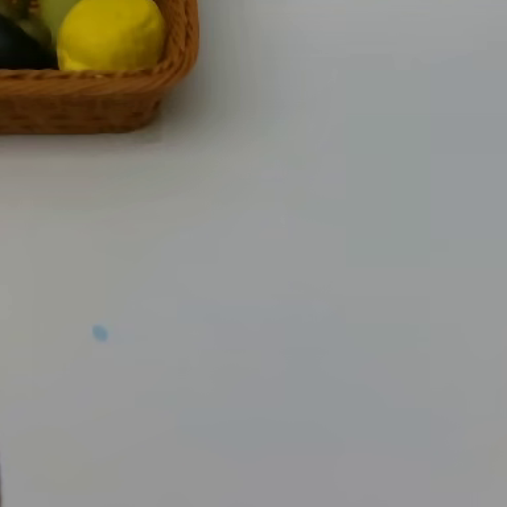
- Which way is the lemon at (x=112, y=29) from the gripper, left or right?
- Left.
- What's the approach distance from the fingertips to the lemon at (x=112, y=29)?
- Roughly 0.417 metres.
